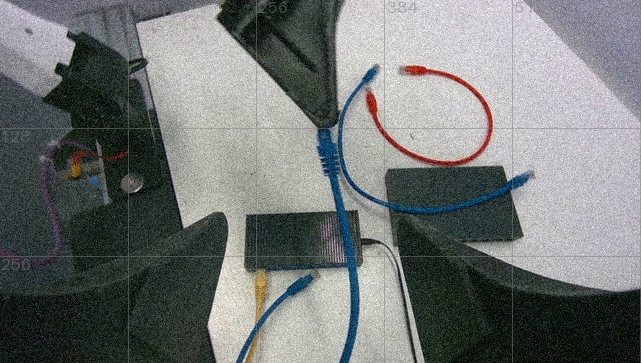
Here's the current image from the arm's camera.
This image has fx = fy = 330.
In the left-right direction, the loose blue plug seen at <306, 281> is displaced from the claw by 11 mm to the left.
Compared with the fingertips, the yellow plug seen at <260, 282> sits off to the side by 64 mm to the left.
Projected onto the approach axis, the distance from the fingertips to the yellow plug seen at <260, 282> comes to 73 mm.
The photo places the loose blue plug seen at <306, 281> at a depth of 391 mm.
